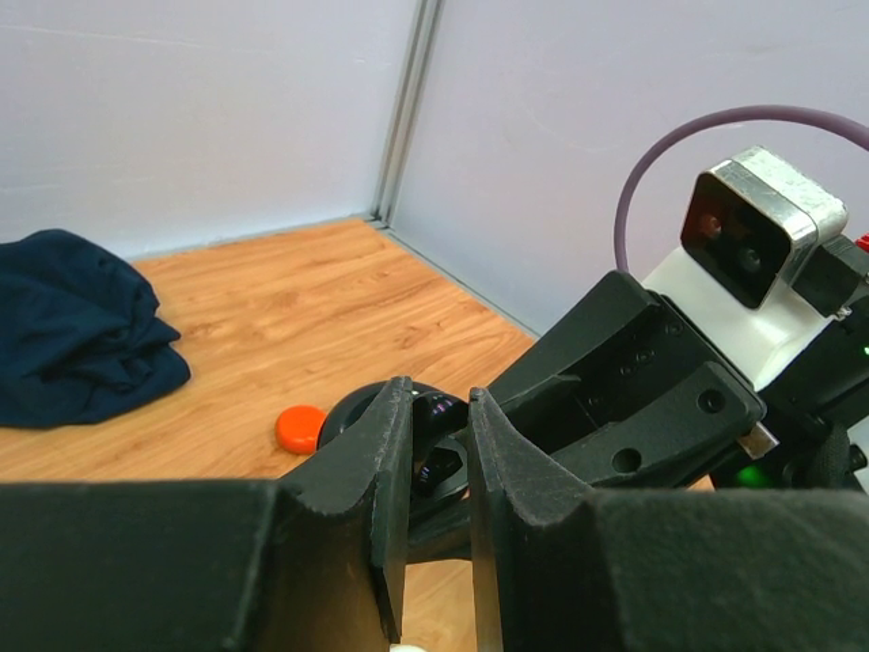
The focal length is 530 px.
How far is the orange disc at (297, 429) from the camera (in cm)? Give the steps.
Physical span ~ 4.6 cm
Endpoints: (291, 452), (305, 405)
Apparent span = sqrt((305 - 291)**2 + (452 - 405)**2) = 49 px
Depth = focal length * physical span / apparent span = 530 * 4.6 / 49 = 49.8 cm
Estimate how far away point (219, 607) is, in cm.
3.0
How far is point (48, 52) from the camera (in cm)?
48.4
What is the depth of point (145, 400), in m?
0.461
